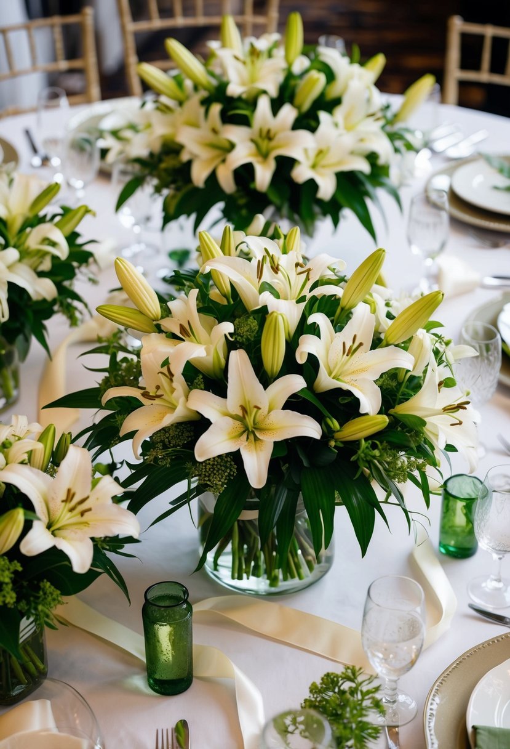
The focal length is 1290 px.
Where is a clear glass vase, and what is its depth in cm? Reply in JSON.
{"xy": [264, 559], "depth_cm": 153.9}
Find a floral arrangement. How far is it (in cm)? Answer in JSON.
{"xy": [280, 394], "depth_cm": 138.1}
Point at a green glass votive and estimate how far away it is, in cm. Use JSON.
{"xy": [168, 638], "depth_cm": 141.0}
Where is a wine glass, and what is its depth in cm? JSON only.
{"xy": [394, 640], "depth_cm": 136.1}
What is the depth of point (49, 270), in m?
1.85
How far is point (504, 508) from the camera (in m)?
1.49
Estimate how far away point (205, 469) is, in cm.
139.3
